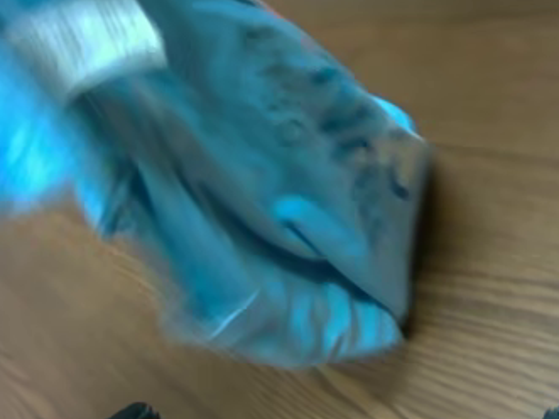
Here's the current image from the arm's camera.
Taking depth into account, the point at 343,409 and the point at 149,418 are 30 centimeters apart.
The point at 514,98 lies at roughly 45 centimeters from the camera.
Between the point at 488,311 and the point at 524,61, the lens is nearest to the point at 488,311.
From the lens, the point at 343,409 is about 36 centimeters away.
